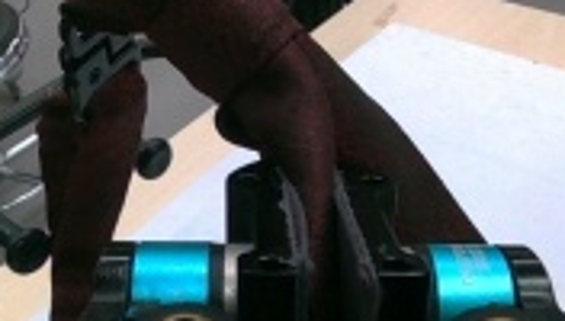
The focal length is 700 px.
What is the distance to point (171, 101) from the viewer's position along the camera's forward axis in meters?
1.674

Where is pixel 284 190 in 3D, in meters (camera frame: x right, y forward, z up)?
(0.000, 0.088, -0.004)

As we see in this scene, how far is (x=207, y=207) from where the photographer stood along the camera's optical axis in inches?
17.55

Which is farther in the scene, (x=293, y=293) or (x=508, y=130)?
(x=508, y=130)

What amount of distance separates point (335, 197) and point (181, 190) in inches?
15.08

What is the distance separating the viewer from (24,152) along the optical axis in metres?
1.430

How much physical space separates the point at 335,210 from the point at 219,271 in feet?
0.057

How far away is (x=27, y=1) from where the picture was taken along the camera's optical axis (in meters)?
2.134

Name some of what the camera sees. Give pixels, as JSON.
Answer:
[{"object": "bow tie", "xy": [264, 91]}]

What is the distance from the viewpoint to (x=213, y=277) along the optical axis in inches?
3.28

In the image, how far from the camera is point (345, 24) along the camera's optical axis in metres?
0.648

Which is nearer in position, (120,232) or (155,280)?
(155,280)

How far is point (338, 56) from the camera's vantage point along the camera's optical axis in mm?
608

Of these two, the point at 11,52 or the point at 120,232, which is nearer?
the point at 120,232

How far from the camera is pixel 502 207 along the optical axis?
432 millimetres

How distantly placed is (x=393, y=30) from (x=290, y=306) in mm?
546

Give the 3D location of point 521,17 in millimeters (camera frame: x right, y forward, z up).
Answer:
(210, 633, 126)

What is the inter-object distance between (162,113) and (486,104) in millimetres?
1208
